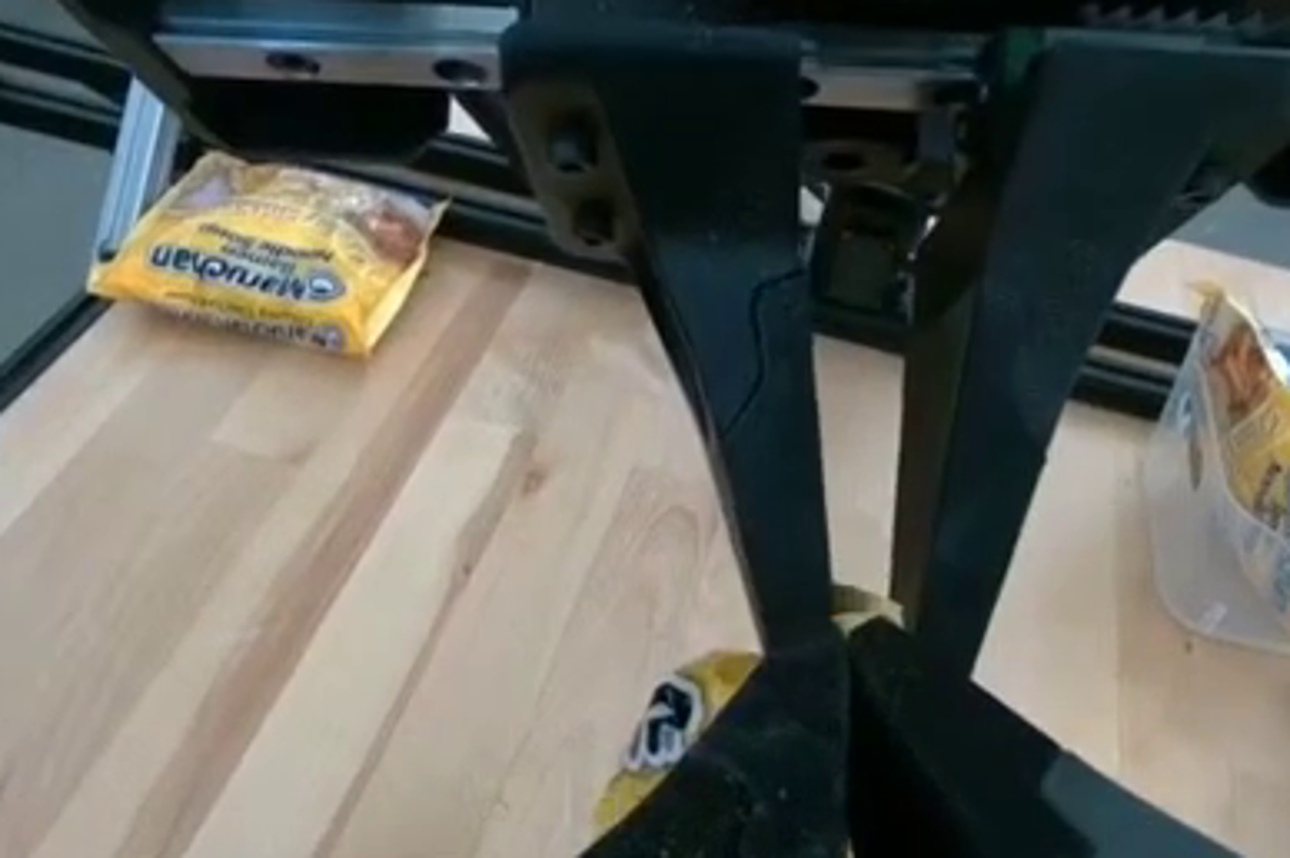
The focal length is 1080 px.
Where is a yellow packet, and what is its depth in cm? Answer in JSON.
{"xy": [274, 251], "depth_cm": 52.8}
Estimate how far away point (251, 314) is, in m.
0.515
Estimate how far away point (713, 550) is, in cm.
48.3
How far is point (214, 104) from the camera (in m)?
0.139
